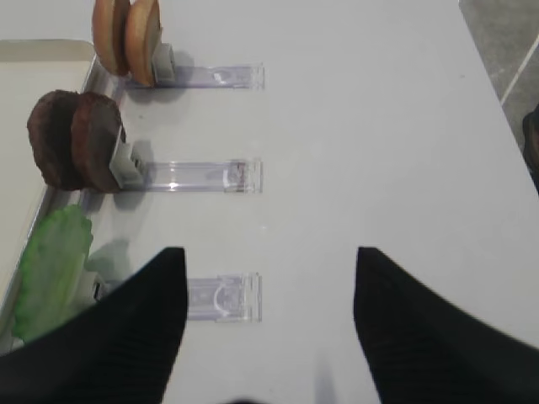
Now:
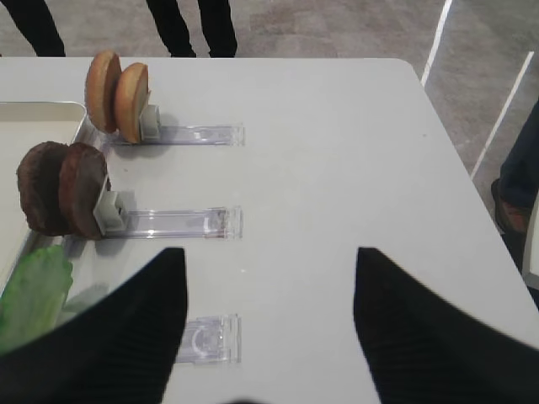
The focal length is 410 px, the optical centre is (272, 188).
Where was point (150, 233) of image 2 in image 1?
[169, 186]
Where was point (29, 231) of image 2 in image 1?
[46, 186]
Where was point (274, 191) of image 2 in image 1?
[296, 141]
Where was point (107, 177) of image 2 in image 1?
[121, 127]
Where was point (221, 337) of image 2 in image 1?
[242, 295]
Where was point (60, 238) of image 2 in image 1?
[77, 193]
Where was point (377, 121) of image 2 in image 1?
[411, 60]
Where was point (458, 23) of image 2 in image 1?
out of view
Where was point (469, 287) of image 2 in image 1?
[500, 249]
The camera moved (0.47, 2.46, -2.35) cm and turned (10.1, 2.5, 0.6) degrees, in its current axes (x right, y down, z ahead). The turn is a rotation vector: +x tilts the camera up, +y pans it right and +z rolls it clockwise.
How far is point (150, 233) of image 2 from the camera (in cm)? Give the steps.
Match in image 1: (169, 186)
Lens distortion: small
Without the rotation = (169, 186) rotated by (-10.1, -2.5, -0.6) degrees = (148, 261)
Parallax in y = 261 - 233 = 28 px
Pixels from centre = 261 - 188 = 73 px
Depth = (focal length * move down - pixels from centre * move ahead) / parallax = (410 * 2.46 - 73 * (-2.35)) / 28 = (1008.6 - (-171.55)) / 28 = 1180.15 / 28 = 42.1 cm
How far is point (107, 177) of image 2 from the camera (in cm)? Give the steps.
Match in image 1: (121, 127)
Lens distortion: small
Without the rotation = (121, 127) rotated by (-10.1, -2.5, -0.6) degrees = (102, 201)
Parallax in y = 201 - 177 = 24 px
Pixels from centre = 201 - 188 = 13 px
Depth = (focal length * move down - pixels from centre * move ahead) / parallax = (410 * 2.46 - 13 * (-2.35)) / 24 = (1008.6 - (-30.55)) / 24 = 1039.15 / 24 = 43.3 cm
